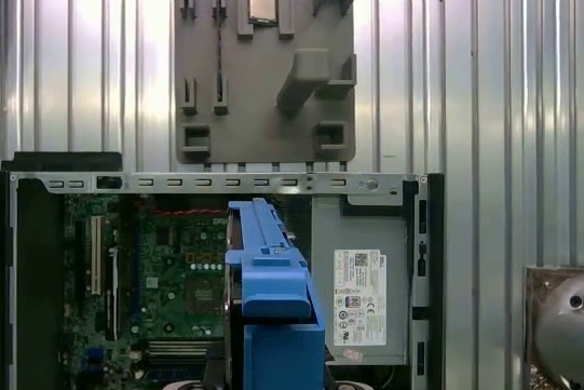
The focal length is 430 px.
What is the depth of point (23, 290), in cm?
34.8
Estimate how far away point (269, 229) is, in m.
0.159
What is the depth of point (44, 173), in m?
0.327
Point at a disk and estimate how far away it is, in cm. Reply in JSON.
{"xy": [271, 306], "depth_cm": 10.8}
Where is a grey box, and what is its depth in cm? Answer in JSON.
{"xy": [357, 291], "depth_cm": 34.5}
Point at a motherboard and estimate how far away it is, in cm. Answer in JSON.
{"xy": [175, 279], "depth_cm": 48.4}
